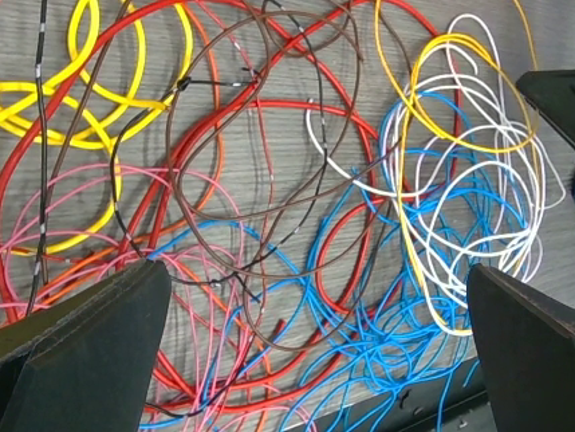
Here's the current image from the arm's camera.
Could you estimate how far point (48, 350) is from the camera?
8.9 cm

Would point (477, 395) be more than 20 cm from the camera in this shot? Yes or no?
yes

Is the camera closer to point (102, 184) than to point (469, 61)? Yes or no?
yes

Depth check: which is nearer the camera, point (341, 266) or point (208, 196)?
point (208, 196)

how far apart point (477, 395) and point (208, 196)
29.2 cm

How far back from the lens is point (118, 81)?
22.4 cm

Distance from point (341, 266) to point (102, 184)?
14.0 cm

